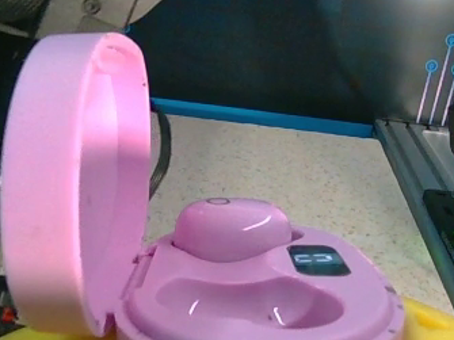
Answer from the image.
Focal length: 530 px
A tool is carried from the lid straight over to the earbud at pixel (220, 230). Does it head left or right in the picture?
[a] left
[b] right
b
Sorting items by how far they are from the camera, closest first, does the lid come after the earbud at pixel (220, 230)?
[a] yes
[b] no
b
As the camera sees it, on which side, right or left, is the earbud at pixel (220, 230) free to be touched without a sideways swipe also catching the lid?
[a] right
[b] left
a
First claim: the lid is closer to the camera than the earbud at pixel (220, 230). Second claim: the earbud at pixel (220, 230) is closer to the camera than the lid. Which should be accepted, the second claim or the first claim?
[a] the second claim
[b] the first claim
b
